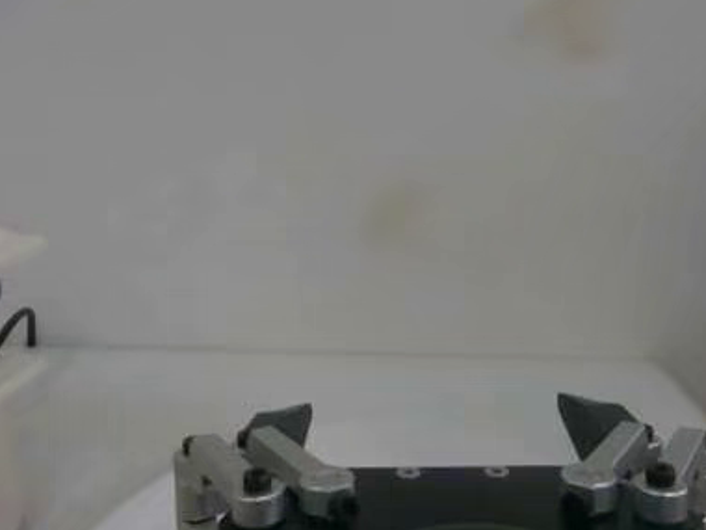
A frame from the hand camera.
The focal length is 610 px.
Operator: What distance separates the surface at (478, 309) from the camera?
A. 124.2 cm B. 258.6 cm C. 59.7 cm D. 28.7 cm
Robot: C.
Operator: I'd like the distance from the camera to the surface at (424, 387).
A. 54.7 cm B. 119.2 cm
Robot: A.
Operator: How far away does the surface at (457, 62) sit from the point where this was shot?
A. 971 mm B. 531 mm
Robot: B.
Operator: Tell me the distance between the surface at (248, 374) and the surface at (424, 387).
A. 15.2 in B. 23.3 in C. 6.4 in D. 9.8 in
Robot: C.
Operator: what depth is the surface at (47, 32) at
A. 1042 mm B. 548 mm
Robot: B.
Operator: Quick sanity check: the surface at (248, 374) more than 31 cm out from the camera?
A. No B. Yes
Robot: B.
